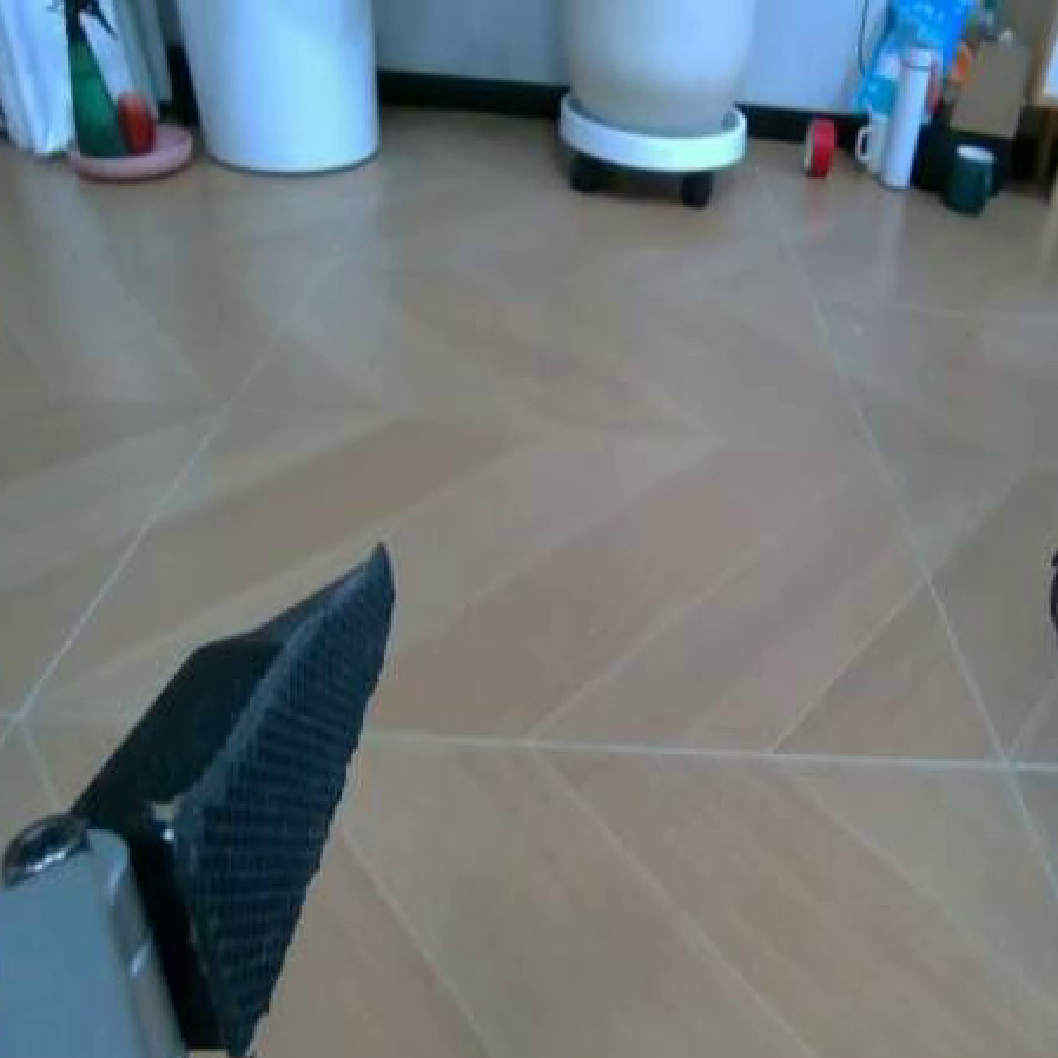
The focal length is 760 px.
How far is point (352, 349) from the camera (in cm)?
104.5
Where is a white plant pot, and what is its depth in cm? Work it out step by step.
Position in the image: (653, 64)
Edges: (569, 68), (743, 68)
Span in pixels = 743 - 569 = 174 px
True span ≈ 34.0 cm
Distance from the camera = focal length · true span / span in pixels = 760 · 34.0 / 174 = 148.5 cm
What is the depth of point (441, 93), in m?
1.902
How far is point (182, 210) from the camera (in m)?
1.313
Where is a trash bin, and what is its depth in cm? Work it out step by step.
Position in the image: (281, 69)
Edges: (194, 86), (375, 86)
Span in pixels = 375 - 194 = 181 px
True span ≈ 33.1 cm
Distance from the camera = focal length · true span / span in pixels = 760 · 33.1 / 181 = 139.0 cm
